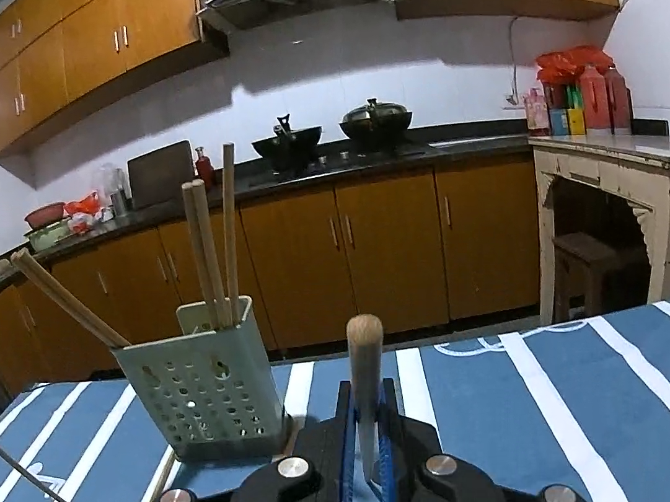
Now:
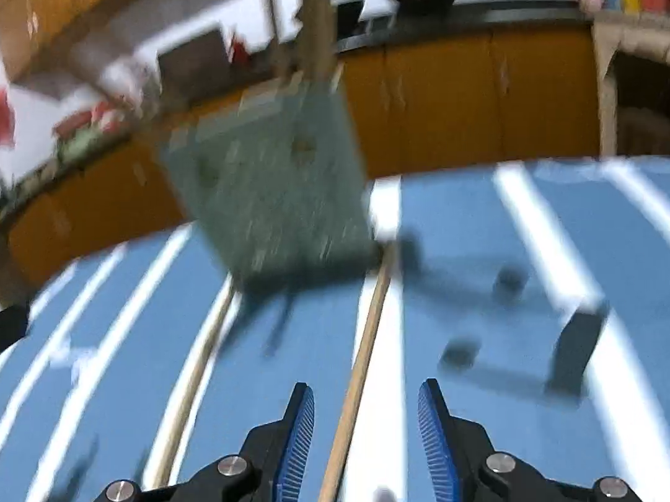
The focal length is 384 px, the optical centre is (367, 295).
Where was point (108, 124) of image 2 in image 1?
[77, 225]
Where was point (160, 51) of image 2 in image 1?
[132, 156]
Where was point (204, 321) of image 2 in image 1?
[155, 472]
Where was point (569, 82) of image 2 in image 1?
[510, 210]
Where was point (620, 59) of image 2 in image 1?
[558, 185]
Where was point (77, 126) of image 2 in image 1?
[48, 220]
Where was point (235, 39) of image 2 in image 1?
[200, 159]
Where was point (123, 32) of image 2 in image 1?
[102, 129]
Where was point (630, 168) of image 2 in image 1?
[528, 335]
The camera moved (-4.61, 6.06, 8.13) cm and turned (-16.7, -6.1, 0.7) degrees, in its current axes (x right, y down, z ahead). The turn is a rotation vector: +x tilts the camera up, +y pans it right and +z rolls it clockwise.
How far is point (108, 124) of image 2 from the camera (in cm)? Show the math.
Same point in image 1: (77, 225)
Lens distortion: too large to triangulate
Estimated depth ≈ 162.5 cm
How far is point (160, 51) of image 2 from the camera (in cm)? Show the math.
Same point in image 1: (132, 156)
Lens distortion: too large to triangulate
Estimated depth ≈ 150.7 cm
